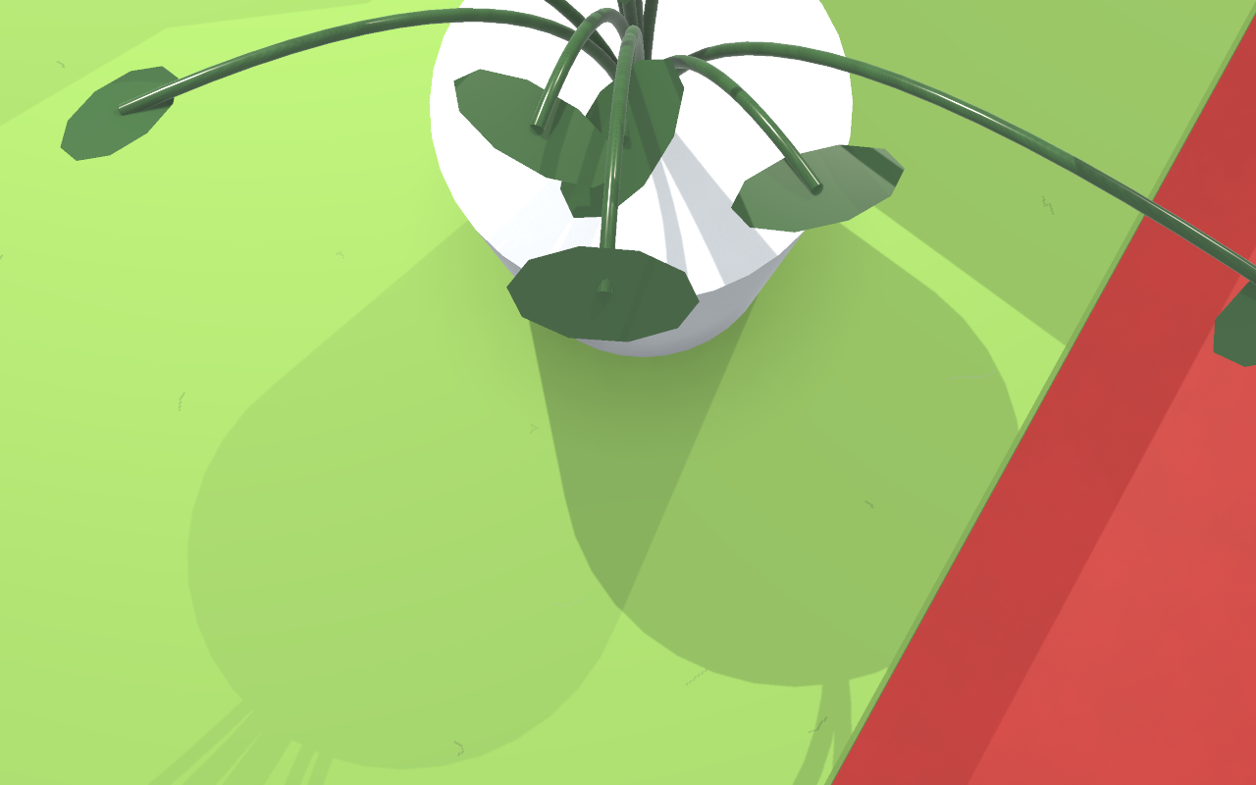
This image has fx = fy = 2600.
- How far is the spot at (746,288) from where the picture was taken in centimeters?
- ~86.3 centimetres
- Camera distance of the spot at (628,221) in centimeters?
- ~83.3 centimetres
- Say whether the spot at (527,238) sits closer to the lens than the spot at (861,221) does.
- Yes
- Please verify whether the lens is less than 200 centimetres from the spot at (677,159).
- Yes
- depth of the spot at (764,577)
Answer in centimeters.
- ~92.5 centimetres
- how far away is the spot at (792,98) from the camera in this shot
Answer in centimeters.
- ~84.4 centimetres
